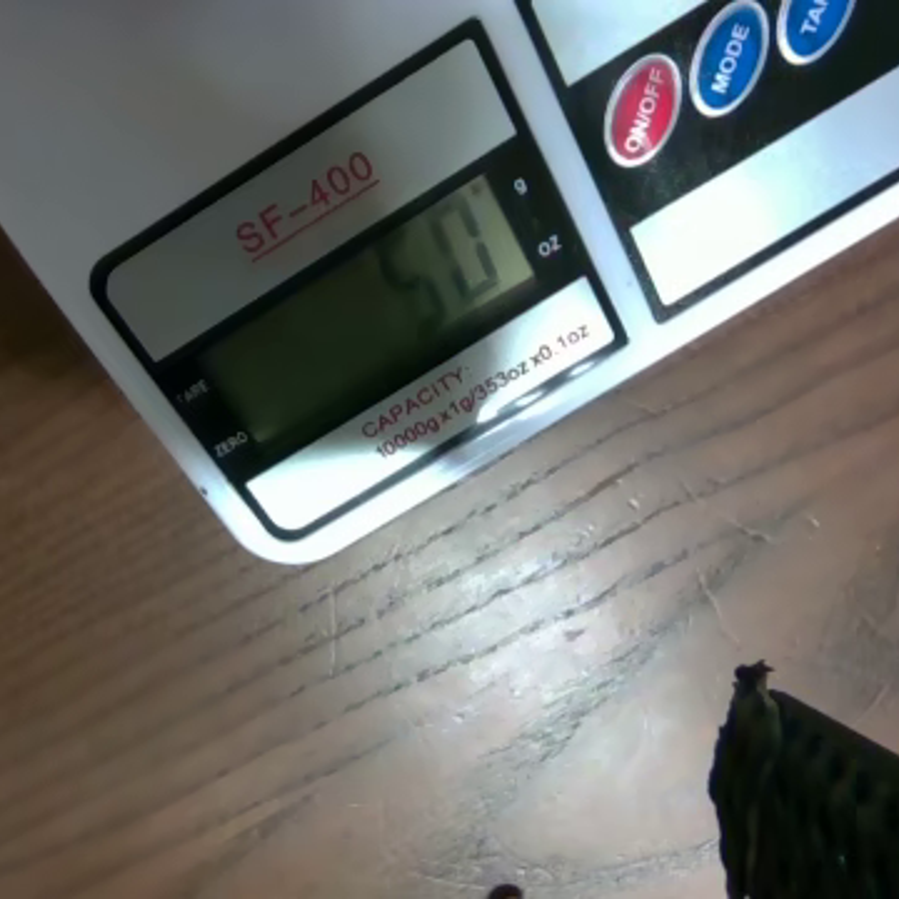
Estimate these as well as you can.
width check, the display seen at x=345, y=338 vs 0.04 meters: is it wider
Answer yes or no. no
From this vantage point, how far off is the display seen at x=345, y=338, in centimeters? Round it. 13 centimeters.
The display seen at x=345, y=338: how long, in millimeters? 52 millimeters, roughly.
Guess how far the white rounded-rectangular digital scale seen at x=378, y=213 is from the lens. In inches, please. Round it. Around 5 inches.
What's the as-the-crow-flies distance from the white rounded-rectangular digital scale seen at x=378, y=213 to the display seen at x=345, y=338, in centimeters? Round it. 2 centimeters
